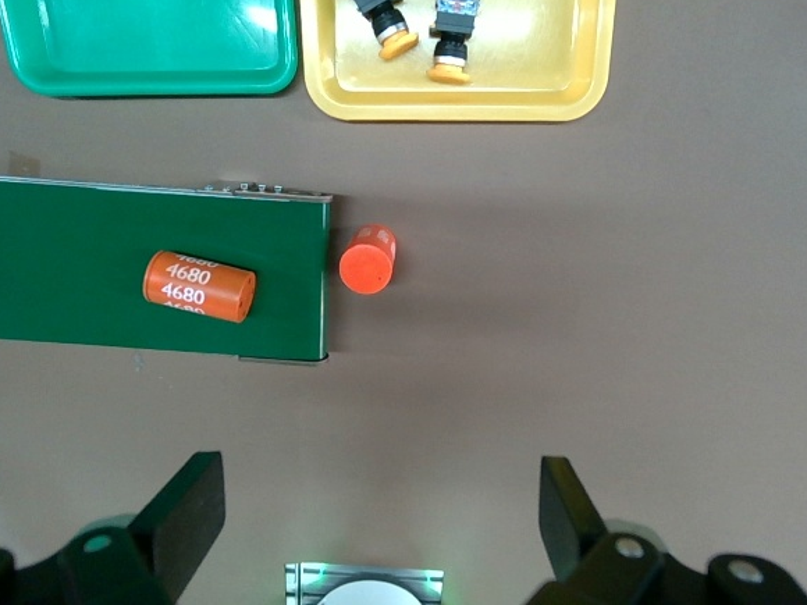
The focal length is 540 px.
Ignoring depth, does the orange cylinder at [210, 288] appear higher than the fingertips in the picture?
Yes
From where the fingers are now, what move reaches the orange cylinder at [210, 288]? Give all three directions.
Left: 0.167 m; up: 0.013 m; forward: 0.300 m
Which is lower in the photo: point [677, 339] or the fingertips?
The fingertips
